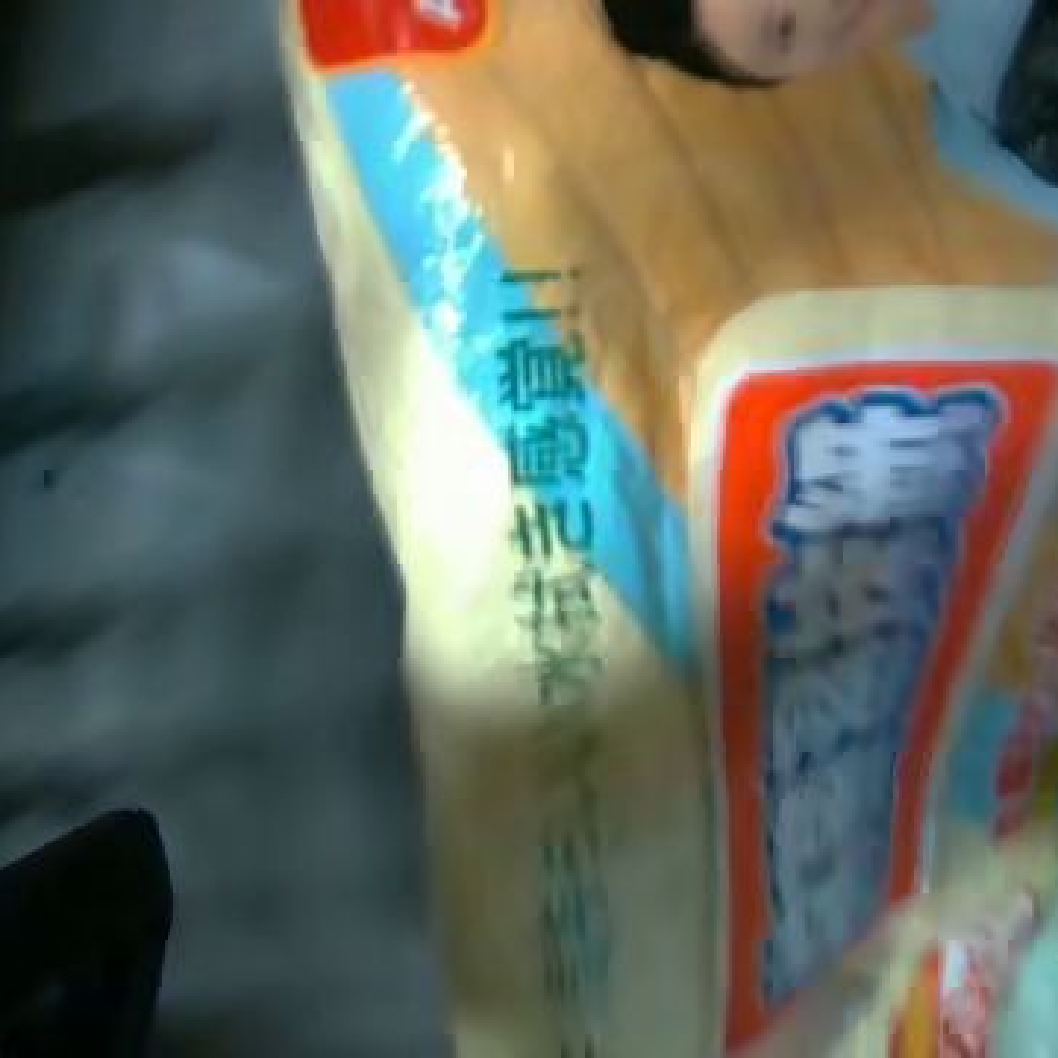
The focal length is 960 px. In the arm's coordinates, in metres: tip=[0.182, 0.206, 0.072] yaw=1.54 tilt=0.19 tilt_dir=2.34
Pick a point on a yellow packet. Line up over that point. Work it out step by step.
Yellow packet: at (609, 589)
Where the gripper would land: (600, 847)
Error right in the image: about 0.000 m
Error up in the image: about 0.029 m
Image right, in the arm's axes = (cos(yaw), sin(yaw)) = (cos(1.54), sin(1.54)) = (0.031, 1.000)
Image up, in the arm's axes = (-sin(yaw), cos(yaw)) = (-1.000, 0.031)
Move = error right * image right + error up * image up = 0.000 * (0.031, 1.000) + 0.029 * (-1.000, 0.031) = (-0.029, 0.001) m
Target = tip + move = (0.182, 0.206) + (-0.029, 0.001) = (0.153, 0.207) m
Distance to move = sqrt((-0.029)^2 + 0.001^2) = 0.029 m
Lined up before the move (within 0.02 m)? 0.029 >= 0.02, so no
